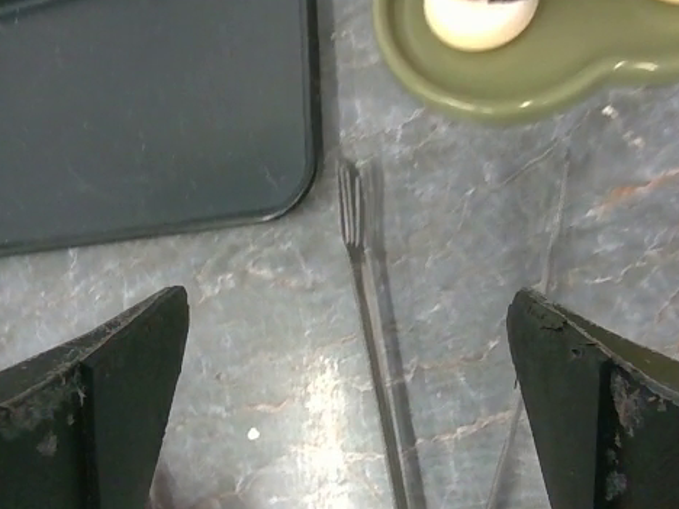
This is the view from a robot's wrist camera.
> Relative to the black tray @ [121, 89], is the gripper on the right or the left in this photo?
right
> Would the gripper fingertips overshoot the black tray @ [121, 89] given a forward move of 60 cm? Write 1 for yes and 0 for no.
1
